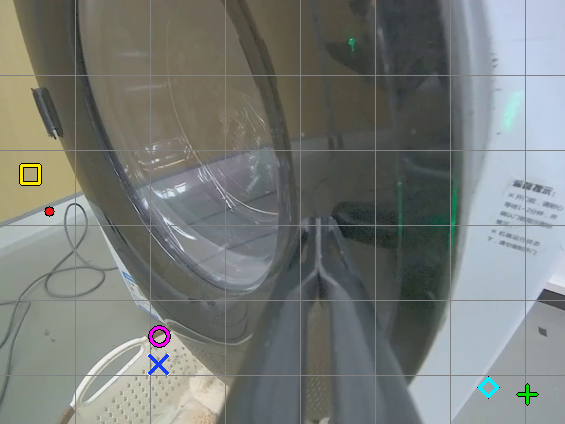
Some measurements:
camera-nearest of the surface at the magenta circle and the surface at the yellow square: The surface at the magenta circle
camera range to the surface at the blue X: 47.9 centimetres
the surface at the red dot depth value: 101.8 centimetres
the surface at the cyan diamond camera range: 51.6 centimetres
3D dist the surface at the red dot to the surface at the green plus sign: 139.4 centimetres
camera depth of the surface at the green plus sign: 49.9 centimetres
